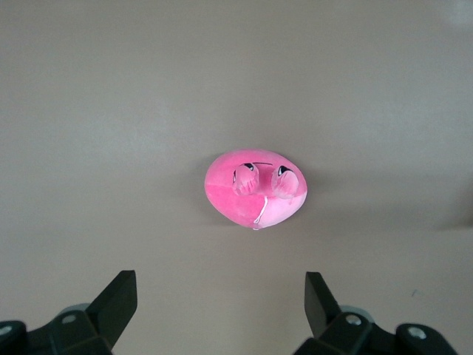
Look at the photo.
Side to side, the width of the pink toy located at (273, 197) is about 0.183 m.
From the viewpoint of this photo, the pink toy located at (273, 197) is 0.481 m away.
